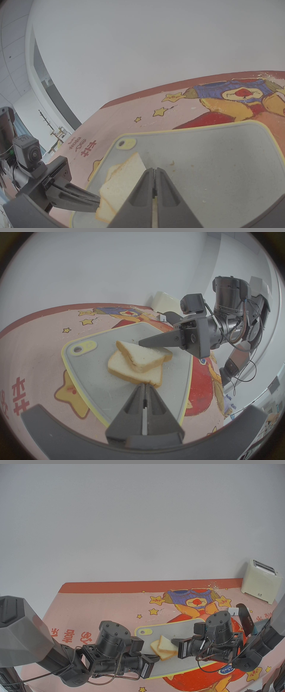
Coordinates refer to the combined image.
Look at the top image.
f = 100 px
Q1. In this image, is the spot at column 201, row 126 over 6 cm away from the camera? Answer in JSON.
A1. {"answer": true}

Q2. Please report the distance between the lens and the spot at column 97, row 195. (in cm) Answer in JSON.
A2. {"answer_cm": 10.1}

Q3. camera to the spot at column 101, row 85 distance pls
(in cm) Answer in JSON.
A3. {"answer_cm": 58.3}

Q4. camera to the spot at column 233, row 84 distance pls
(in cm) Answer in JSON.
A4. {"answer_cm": 17.4}

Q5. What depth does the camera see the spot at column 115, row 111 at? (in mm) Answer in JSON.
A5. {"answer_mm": 382}

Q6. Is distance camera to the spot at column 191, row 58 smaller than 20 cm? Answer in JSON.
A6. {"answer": false}

